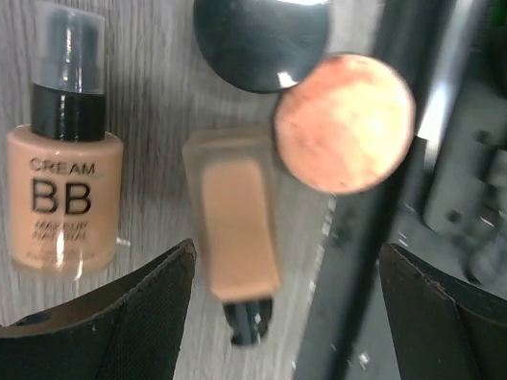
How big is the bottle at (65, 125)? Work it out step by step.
Actual span ≈ 9.2 cm
Edge pixels: (57, 274), (73, 9)
Span in the image = √((73 - 57)² + (274 - 9)²) = 265 px
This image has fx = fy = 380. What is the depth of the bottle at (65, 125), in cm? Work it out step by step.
Depth = focal length × actual span / span in the image = 380 × 9.2 / 265 = 13.2 cm
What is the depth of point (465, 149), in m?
0.175
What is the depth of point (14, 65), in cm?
14.2
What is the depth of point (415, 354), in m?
0.109
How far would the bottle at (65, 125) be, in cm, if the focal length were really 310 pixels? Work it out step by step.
Depth = focal length × actual span / span in the image = 310 × 9.2 / 265 = 10.8 cm
